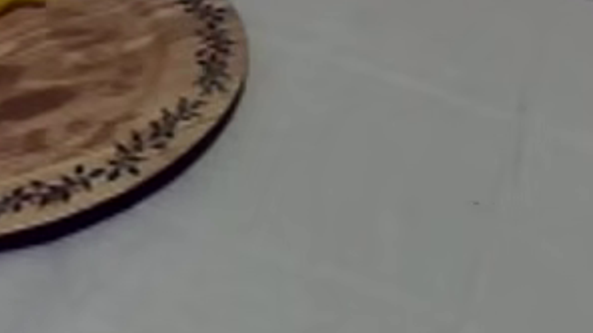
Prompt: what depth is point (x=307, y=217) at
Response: Approximately 369 mm.

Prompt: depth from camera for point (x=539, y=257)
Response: Approximately 368 mm.

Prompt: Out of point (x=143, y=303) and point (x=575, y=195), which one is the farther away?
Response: Point (x=575, y=195).

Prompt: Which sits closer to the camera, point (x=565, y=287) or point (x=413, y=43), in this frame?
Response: Point (x=565, y=287).

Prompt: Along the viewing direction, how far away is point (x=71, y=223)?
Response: Approximately 347 mm.

